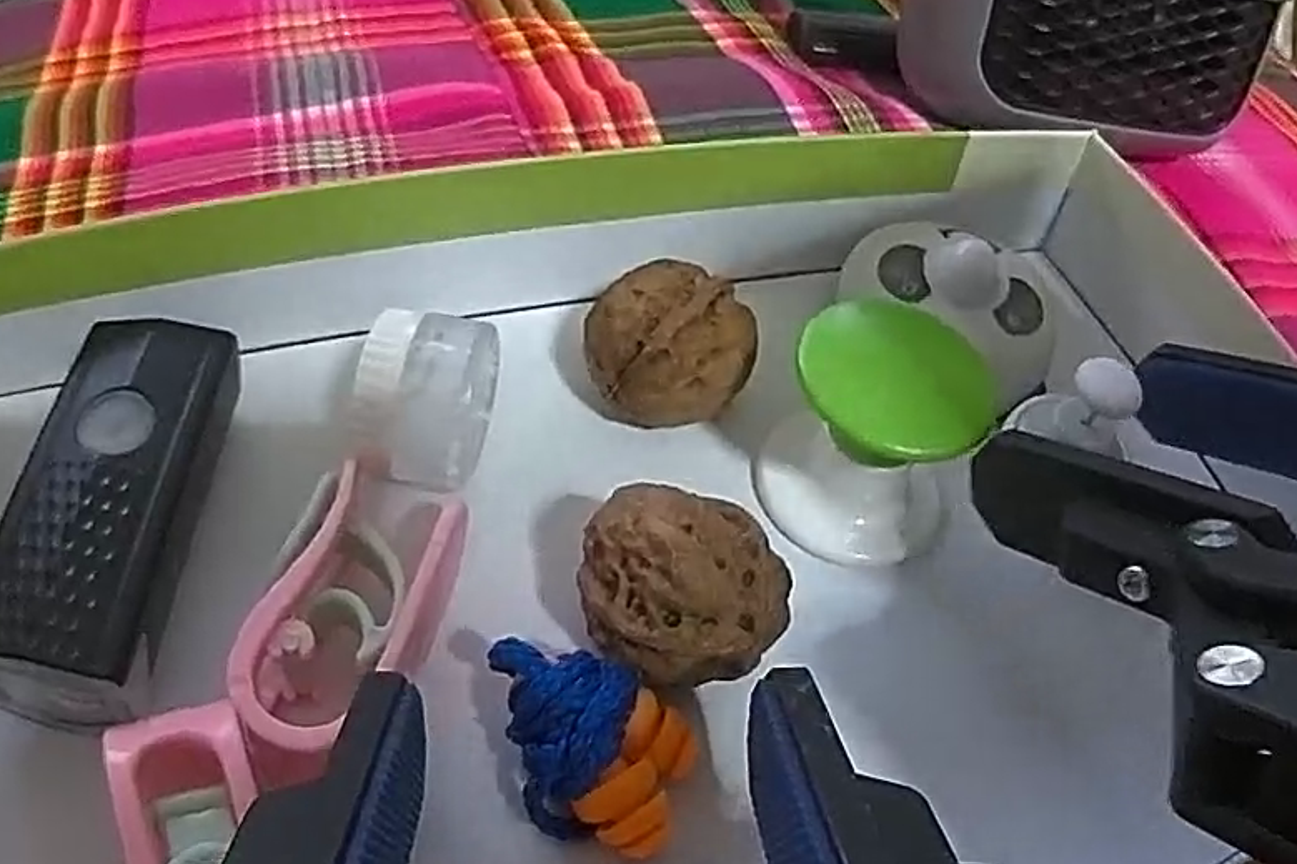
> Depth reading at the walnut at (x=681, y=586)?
131 mm
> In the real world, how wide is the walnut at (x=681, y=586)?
29 mm
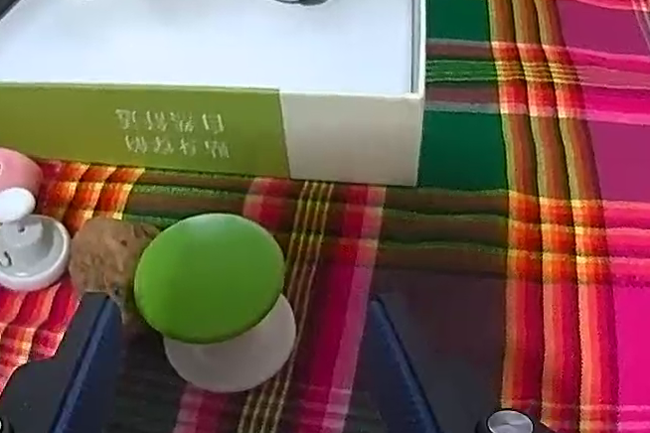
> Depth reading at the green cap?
132 mm
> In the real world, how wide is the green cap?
33 mm
